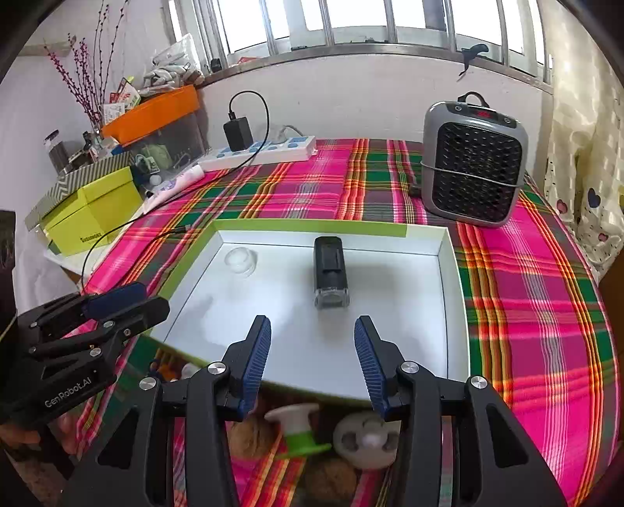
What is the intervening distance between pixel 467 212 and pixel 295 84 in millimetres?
477

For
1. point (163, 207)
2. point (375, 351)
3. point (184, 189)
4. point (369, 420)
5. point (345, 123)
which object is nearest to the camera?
point (375, 351)

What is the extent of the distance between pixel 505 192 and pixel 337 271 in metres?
0.194

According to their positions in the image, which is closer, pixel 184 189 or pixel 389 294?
pixel 389 294

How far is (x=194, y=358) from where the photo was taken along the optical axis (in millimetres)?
138

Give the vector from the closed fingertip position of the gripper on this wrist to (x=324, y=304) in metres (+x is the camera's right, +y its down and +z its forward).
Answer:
(0.010, -0.003, 0.058)

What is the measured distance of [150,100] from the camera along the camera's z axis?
0.344 m

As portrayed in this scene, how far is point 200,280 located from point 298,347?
0.131 meters

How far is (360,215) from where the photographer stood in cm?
26.9

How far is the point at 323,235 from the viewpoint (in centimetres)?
22.7

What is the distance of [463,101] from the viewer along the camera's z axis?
0.596 ft

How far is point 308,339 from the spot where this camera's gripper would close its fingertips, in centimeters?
5.0

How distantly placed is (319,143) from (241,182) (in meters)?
0.196

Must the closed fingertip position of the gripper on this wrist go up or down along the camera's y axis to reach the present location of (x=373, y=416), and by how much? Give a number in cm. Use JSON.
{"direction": "down", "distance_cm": 5.2}

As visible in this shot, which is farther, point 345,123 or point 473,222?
point 345,123

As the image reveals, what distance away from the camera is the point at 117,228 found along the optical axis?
0.347 metres

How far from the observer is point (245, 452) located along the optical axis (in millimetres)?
104

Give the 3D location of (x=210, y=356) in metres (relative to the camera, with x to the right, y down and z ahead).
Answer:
(-0.082, 0.077, 0.174)

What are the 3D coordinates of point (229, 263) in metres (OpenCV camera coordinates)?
(-0.077, 0.002, 0.219)

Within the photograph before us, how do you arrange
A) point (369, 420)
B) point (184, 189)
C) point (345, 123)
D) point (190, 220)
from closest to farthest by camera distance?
point (369, 420) → point (190, 220) → point (184, 189) → point (345, 123)

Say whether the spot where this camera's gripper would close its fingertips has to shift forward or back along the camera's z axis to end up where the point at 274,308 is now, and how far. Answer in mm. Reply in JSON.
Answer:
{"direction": "forward", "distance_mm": 69}

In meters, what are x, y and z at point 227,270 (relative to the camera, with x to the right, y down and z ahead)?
(-0.086, 0.009, 0.238)

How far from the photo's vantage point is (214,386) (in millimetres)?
67

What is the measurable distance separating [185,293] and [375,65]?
21.72 inches

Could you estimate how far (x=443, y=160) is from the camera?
0.195m

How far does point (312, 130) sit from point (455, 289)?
516mm
